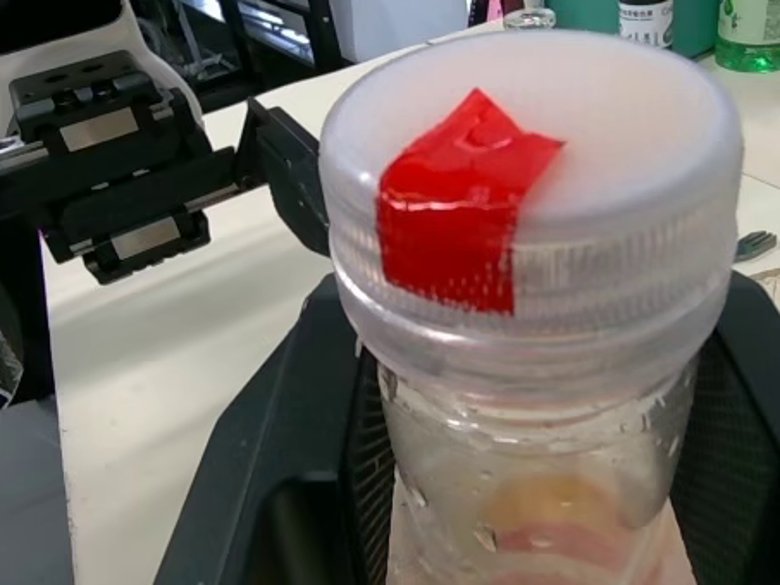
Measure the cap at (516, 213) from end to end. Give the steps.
True size ≈ 3.6 cm
Endpoints: (329, 213), (734, 213)
Apparent size = 734 - 329 = 405 px
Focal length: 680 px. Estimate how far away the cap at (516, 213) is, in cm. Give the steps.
Depth = focal length × true size / apparent size = 680 × 3.6 / 405 = 6.0 cm
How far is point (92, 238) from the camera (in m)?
0.179
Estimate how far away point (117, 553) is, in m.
0.245
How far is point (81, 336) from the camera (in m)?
0.357
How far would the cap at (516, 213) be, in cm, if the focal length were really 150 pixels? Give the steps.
Depth = focal length × true size / apparent size = 150 × 3.6 / 405 = 1.3 cm
